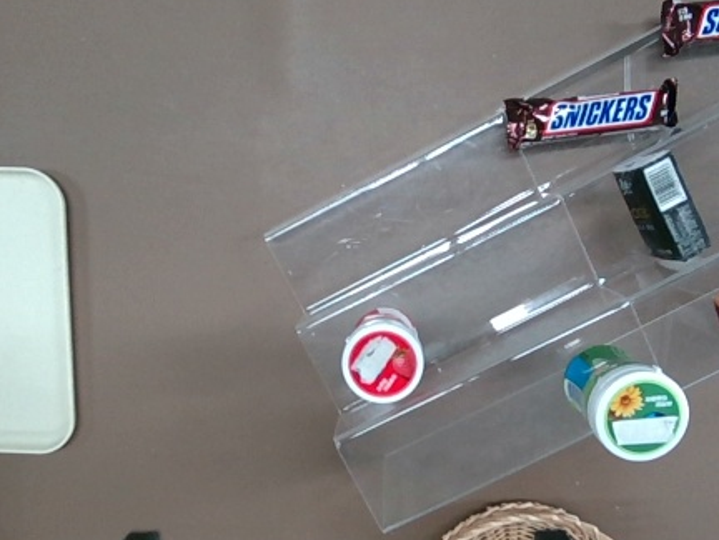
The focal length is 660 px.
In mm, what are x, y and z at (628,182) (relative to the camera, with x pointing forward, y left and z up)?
(456, -187, 61)

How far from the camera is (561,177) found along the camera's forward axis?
1.822ft

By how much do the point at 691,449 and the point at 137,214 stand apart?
534 mm

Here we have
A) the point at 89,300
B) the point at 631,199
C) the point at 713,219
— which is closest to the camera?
the point at 631,199

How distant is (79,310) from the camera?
602 millimetres

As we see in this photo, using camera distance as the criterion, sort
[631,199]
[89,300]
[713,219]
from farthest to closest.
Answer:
[89,300] > [713,219] > [631,199]

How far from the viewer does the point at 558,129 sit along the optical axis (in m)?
0.519

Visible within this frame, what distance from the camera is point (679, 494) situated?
0.580 m

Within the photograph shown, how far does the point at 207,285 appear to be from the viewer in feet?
1.936

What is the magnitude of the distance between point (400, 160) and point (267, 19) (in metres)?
0.158

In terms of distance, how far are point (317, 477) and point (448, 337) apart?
18.0 centimetres

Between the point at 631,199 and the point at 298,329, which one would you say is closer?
the point at 631,199

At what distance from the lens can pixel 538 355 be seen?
0.549 meters

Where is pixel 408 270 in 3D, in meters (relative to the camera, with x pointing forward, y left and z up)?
(0.568, -0.042, -0.001)

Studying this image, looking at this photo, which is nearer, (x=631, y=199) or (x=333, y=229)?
(x=631, y=199)

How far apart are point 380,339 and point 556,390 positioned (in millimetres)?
186

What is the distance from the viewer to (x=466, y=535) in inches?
22.25

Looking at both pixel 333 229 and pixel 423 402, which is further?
pixel 333 229

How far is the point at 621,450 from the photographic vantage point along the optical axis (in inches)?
13.31

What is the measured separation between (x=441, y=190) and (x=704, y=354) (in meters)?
0.250

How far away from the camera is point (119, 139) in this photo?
0.582 m

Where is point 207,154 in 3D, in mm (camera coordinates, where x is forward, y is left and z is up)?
(578, 129, 98)

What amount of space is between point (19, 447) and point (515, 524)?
18.04 inches
